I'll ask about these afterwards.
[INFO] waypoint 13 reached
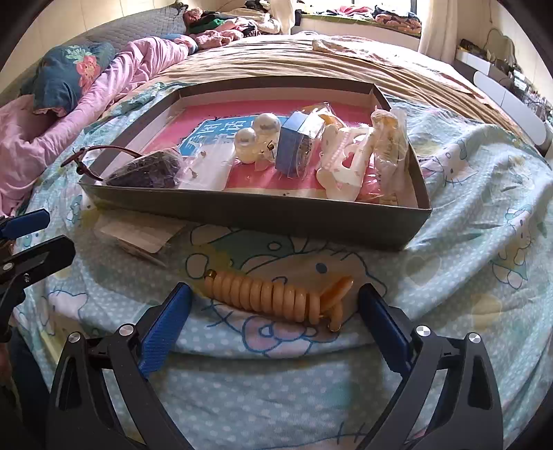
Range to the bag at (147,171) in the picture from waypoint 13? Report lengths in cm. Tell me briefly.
15.1 centimetres or so.

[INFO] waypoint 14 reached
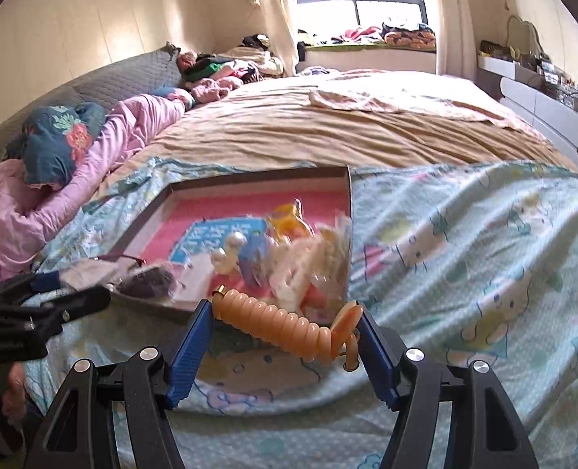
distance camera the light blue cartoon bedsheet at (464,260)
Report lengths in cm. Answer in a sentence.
It's roughly 19.6 centimetres from the lens.

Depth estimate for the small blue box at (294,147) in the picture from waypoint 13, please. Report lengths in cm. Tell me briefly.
Looks like 13.7 centimetres.

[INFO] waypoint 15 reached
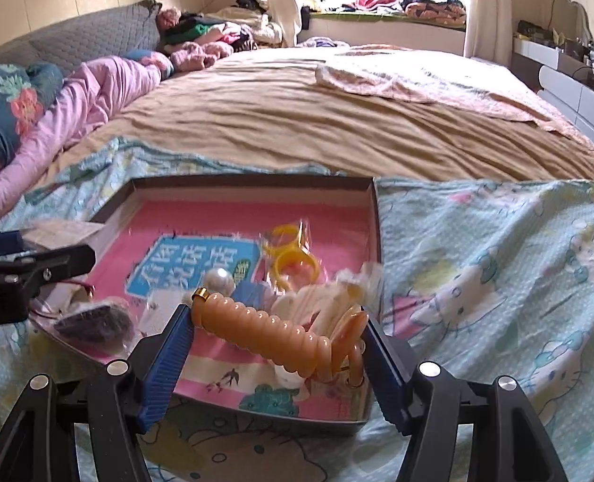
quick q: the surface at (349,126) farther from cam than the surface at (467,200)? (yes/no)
yes

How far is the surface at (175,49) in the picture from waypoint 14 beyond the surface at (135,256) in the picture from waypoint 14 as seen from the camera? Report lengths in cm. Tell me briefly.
Approximately 125.4 centimetres.

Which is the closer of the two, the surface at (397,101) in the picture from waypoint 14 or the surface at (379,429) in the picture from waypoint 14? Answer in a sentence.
It's the surface at (379,429) in the picture from waypoint 14.

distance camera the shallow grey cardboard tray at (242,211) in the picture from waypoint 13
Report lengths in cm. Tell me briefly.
Roughly 11.8 centimetres.

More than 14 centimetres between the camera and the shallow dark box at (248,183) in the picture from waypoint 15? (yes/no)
yes

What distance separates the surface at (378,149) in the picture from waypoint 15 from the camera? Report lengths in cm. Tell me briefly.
Approximately 40.0 centimetres.

